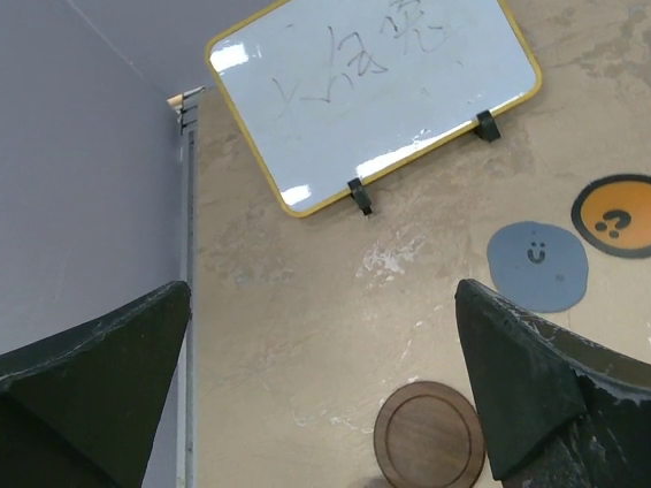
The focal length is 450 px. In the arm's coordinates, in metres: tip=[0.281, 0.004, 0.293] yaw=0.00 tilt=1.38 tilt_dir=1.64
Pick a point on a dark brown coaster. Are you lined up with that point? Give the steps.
Dark brown coaster: pixel (428, 436)
Spot straight below the gripper: (442, 404)
Offset right in the picture ≈ -0.014 m
Offset up in the picture ≈ -0.024 m
Picture right, in the arm's axes = (cos(yaw), sin(yaw)) = (cos(0.00), sin(0.00)) = (1.000, 0.000)
Picture up, in the arm's axes = (-sin(yaw), cos(yaw)) = (0.000, 1.000)
Move = offset right × picture right + offset up × picture up = -0.014 × (1.000, 0.000) + (-0.024) × (0.000, 1.000) = (-0.014, -0.024) m
Target = tip + move = (0.281, 0.004) + (-0.014, -0.024) = (0.267, -0.020) m
Distance to move = √((-0.014)² + (-0.024)²) = 0.028 m
Lined up (within 0.02 m)? 0.028 ≥ 0.02, so no
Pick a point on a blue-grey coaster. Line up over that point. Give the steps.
Blue-grey coaster: pixel (538, 262)
Spot straight below the gripper: (442, 404)
Offset right in the picture ≈ 0.098 m
Offset up in the picture ≈ 0.113 m
Picture right, in the arm's axes = (cos(yaw), sin(yaw)) = (cos(0.00), sin(0.00)) = (1.000, 0.000)
Picture up, in the arm's axes = (-sin(yaw), cos(yaw)) = (0.000, 1.000)
Move = offset right × picture right + offset up × picture up = 0.098 × (1.000, 0.000) + 0.113 × (0.000, 1.000) = (0.098, 0.113) m
Target = tip + move = (0.281, 0.004) + (0.098, 0.113) = (0.379, 0.117) m
Distance to move = √(0.098² + 0.113²) = 0.150 m
Lined up before moving (within 0.02 m)? 0.150 ≥ 0.02, so no
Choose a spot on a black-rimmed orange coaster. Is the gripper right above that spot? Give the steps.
Black-rimmed orange coaster: pixel (630, 214)
Spot straight below the gripper: (442, 404)
Offset right in the picture ≈ 0.182 m
Offset up in the picture ≈ 0.147 m
Picture right, in the arm's axes = (cos(yaw), sin(yaw)) = (cos(0.00), sin(0.00)) = (1.000, 0.000)
Picture up, in the arm's axes = (-sin(yaw), cos(yaw)) = (0.000, 1.000)
Move = offset right × picture right + offset up × picture up = 0.182 × (1.000, 0.000) + 0.147 × (0.000, 1.000) = (0.182, 0.147) m
Target = tip + move = (0.281, 0.004) + (0.182, 0.147) = (0.463, 0.151) m
Distance to move = √(0.182² + 0.147²) = 0.234 m
Lined up (within 0.02 m)? 0.234 ≥ 0.02, so no
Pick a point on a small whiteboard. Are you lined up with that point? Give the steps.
Small whiteboard: pixel (377, 62)
Spot straight below the gripper: (442, 404)
Offset right in the picture ≈ -0.019 m
Offset up in the picture ≈ 0.317 m
Picture right, in the arm's axes = (cos(yaw), sin(yaw)) = (cos(0.00), sin(0.00)) = (1.000, 0.000)
Picture up, in the arm's axes = (-sin(yaw), cos(yaw)) = (0.000, 1.000)
Move = offset right × picture right + offset up × picture up = -0.019 × (1.000, 0.000) + 0.317 × (0.000, 1.000) = (-0.019, 0.317) m
Target = tip + move = (0.281, 0.004) + (-0.019, 0.317) = (0.262, 0.321) m
Distance to move = √((-0.019)² + 0.317²) = 0.318 m
Lined up (within 0.02 m)? 0.318 ≥ 0.02, so no
